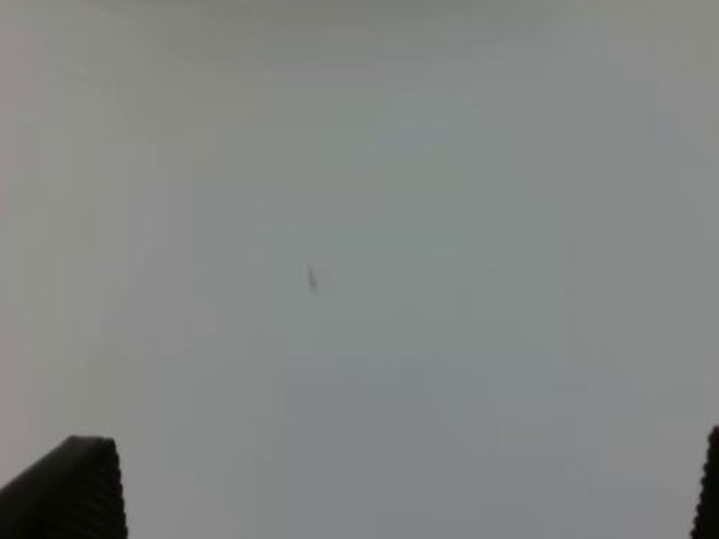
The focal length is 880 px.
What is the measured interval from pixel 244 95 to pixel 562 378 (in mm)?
215

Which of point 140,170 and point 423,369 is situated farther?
point 140,170

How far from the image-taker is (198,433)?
371 millimetres

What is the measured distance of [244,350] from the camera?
1.278ft

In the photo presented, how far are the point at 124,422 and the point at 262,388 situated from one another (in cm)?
5.8

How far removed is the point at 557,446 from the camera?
1.226 feet

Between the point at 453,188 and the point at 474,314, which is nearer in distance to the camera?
the point at 474,314

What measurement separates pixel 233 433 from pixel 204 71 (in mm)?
197

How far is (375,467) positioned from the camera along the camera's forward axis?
367mm

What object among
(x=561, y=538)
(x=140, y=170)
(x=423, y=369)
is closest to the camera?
(x=561, y=538)

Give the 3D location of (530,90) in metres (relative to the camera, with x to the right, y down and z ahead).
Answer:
(0.091, -0.095, 0.466)

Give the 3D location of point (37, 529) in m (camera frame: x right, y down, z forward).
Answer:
(-0.035, 0.028, 0.098)

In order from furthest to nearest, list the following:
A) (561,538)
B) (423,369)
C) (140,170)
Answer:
(140,170), (423,369), (561,538)

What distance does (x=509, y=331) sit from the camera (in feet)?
1.307

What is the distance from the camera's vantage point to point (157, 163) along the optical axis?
1.427 ft

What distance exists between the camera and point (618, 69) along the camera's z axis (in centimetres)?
47.6

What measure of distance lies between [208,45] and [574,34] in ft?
0.660

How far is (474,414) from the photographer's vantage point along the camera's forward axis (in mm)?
379

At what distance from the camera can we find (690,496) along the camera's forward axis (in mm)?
366

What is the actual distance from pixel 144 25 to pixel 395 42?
0.444ft

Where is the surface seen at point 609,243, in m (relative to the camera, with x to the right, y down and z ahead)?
(0.121, -0.013, 0.423)

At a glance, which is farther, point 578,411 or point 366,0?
point 366,0

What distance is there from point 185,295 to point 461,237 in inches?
5.19
